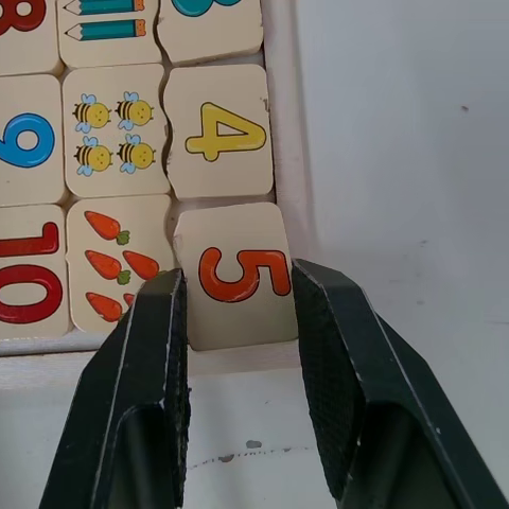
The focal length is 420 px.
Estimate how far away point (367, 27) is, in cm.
11.2
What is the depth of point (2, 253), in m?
0.109
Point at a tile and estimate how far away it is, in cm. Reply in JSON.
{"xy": [230, 248], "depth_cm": 10.0}
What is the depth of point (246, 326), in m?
0.098
